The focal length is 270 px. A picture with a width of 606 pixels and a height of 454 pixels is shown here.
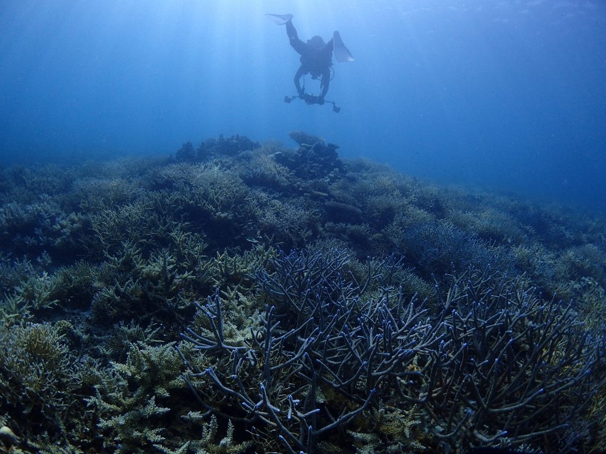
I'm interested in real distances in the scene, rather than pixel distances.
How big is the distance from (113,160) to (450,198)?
1916 centimetres

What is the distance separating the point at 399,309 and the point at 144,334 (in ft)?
9.97

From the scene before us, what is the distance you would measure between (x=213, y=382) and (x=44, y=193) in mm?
10733

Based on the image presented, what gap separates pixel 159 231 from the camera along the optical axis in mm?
5762

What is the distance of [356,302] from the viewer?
297 cm

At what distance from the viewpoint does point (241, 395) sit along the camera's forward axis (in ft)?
6.92

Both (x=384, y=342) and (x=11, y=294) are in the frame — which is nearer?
(x=384, y=342)

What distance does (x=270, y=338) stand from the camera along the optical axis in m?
2.20

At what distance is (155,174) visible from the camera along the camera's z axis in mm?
9805

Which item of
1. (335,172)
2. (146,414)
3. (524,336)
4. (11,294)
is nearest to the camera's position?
(146,414)

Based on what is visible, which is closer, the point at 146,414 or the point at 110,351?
the point at 146,414

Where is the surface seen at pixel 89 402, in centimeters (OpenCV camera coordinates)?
(-179, 148, 230)

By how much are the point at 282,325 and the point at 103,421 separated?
5.86ft

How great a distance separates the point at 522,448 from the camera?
2.01m

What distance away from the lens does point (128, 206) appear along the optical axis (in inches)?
277

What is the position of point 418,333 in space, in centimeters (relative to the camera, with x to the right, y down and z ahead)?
(116, 107, 276)

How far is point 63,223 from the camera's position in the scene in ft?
19.9

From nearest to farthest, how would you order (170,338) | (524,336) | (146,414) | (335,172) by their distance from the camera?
(146,414)
(524,336)
(170,338)
(335,172)

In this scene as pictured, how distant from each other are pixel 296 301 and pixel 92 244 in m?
4.83

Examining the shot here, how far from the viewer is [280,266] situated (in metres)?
4.08

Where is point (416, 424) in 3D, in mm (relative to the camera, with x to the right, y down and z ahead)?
(875, 1521, 2102)

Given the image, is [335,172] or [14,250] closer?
[14,250]

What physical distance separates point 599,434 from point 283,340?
2807 millimetres
